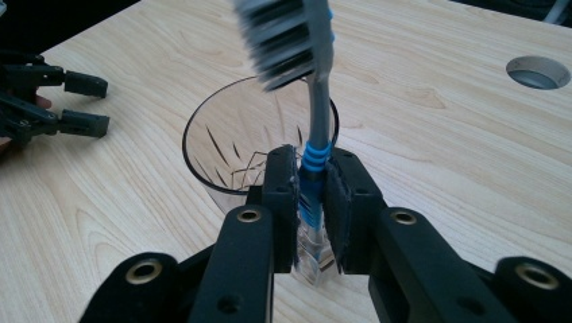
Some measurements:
From the viewpoint of this photo, the toothbrush seen at x=313, y=162 is 96 mm away.
The range from the camera to the tumbler seen at x=236, y=152 is 197 mm.
Of point x=224, y=250 and point x=467, y=238, the one farther from the camera is point x=467, y=238.
Between point x=327, y=195 and point x=220, y=102, the greater distance from the camera belongs to point x=220, y=102.
Of point x=498, y=249 and point x=128, y=144, the lower depth value goes to point x=498, y=249.
In camera coordinates, point x=410, y=111 has a depth of 267 mm.
The distance from point x=220, y=102 to the toothbrush seen at x=313, y=162 is 89 mm.
